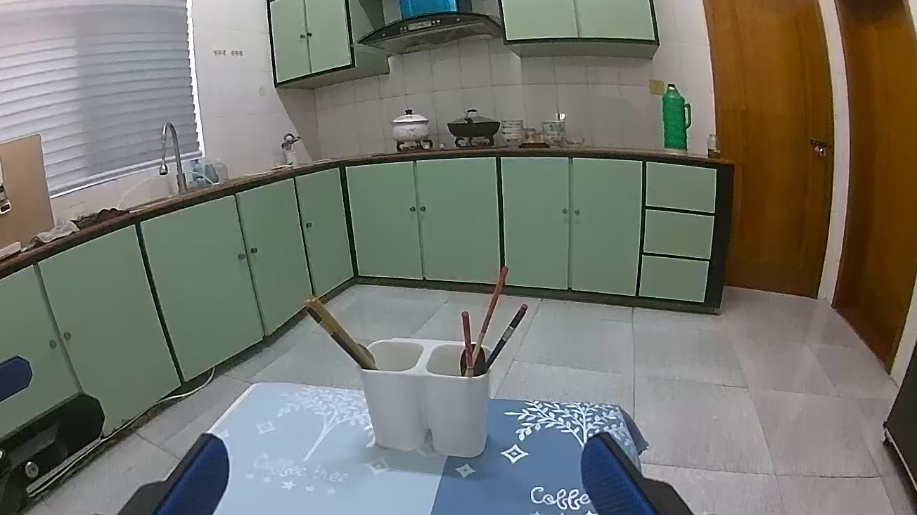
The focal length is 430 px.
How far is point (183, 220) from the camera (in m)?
1.514
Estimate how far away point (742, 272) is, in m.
2.073
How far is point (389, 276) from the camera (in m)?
2.614
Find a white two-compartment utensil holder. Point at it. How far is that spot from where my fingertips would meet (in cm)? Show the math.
Where the fingertips would meet: at (409, 437), depth ≈ 12.9 cm
White two-compartment utensil holder: at (418, 393), depth ≈ 48.1 cm
Forward = object depth − fingertip depth = 48.1 − 12.9 = 35.2 cm
Right of the fingertips ≈ 1.3 cm
Down from the fingertips ≈ 4.8 cm
Distance = √(forward² + right² + down²) = √(35.2² + 1.3² + 4.8²) = 35.5 cm
